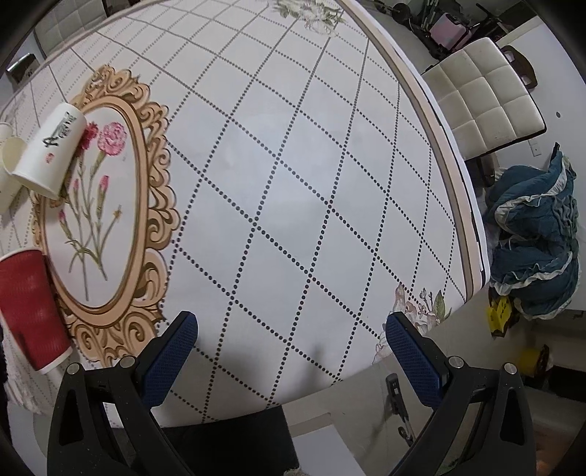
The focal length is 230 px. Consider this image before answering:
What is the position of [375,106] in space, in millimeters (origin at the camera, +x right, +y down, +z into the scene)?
(102, -173, 221)

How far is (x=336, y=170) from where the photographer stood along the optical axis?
205 millimetres

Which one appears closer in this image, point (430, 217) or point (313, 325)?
point (313, 325)

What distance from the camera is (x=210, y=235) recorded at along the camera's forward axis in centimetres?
18.0

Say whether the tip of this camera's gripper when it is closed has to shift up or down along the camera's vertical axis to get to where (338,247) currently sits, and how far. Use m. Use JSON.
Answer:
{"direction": "up", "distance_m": 0.038}

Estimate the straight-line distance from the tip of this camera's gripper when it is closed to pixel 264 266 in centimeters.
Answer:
6.7

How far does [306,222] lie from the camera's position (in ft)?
0.647

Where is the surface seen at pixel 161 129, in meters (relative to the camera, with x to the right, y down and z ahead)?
(-0.128, -0.118, 0.172)

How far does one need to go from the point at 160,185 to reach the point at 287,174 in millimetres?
116

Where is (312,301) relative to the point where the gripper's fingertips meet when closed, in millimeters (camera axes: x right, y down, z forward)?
(18, 10, 66)

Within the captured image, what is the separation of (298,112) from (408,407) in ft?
5.281

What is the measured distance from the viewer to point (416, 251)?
0.222 meters

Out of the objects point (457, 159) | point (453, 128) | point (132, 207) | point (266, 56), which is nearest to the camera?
point (132, 207)

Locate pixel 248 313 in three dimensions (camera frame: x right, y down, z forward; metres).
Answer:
(-0.036, 0.055, 0.184)

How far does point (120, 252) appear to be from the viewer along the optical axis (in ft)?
0.530

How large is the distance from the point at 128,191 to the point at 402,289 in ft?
0.949

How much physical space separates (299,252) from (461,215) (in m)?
0.235

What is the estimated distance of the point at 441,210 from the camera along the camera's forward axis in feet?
0.767

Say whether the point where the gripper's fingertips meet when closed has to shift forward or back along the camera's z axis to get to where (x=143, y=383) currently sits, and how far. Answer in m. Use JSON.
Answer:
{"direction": "back", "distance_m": 0.072}

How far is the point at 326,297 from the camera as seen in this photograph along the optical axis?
198mm

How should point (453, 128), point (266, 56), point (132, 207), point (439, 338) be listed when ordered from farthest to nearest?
point (439, 338)
point (453, 128)
point (266, 56)
point (132, 207)

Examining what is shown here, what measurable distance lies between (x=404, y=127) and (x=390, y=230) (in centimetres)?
14.0

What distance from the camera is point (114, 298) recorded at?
15.8 centimetres

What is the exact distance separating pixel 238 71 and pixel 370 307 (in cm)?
29.1

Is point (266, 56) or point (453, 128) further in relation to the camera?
point (453, 128)

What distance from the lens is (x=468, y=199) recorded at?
249mm
